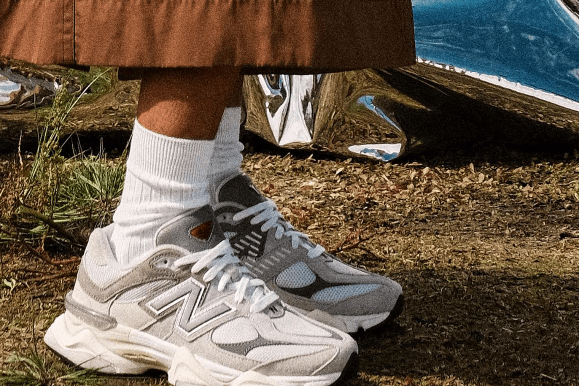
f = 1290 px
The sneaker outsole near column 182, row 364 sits 4 feet from the camera.
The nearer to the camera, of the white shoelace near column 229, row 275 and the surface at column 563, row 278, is the white shoelace near column 229, row 275.
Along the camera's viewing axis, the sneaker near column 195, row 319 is 4 feet out.
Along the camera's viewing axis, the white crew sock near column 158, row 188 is 4 feet out.
